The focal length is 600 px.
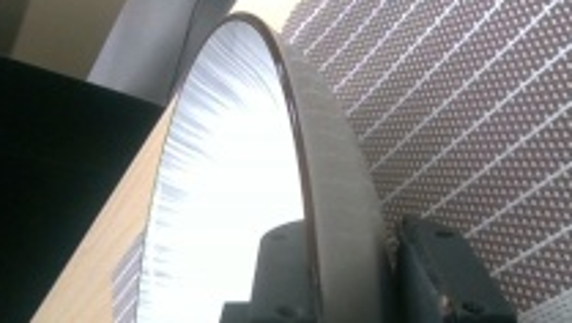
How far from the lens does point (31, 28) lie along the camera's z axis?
1618 millimetres

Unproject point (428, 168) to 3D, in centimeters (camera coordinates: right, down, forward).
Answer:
(4.1, 0.2, 17.2)

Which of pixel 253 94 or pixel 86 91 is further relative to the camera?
pixel 86 91

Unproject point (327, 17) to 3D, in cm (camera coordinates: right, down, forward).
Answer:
(1.6, -5.4, 23.4)

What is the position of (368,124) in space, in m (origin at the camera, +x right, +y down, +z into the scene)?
(0.027, -0.012, 0.200)

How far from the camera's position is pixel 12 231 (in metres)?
1.347

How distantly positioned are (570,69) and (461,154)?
0.035 m

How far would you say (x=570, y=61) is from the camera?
0.463 ft

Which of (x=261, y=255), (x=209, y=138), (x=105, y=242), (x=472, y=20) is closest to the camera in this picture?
(x=261, y=255)

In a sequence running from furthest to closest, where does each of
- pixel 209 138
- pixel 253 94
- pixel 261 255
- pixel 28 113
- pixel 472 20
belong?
pixel 28 113 → pixel 209 138 → pixel 253 94 → pixel 472 20 → pixel 261 255

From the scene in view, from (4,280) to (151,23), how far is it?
76.8cm

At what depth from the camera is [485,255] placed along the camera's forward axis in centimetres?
14.9

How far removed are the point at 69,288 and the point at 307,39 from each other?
33.7 cm

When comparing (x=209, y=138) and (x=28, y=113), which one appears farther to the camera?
(x=28, y=113)

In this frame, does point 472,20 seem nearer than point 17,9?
Yes

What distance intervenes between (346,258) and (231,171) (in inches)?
5.20

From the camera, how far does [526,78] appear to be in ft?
0.495

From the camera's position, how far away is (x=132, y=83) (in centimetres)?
175.3

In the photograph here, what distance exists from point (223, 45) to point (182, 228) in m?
0.076

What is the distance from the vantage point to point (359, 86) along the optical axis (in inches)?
8.18

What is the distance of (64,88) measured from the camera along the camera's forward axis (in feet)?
4.261

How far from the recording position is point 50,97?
1.295 meters

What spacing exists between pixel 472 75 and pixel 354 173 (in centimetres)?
8.1
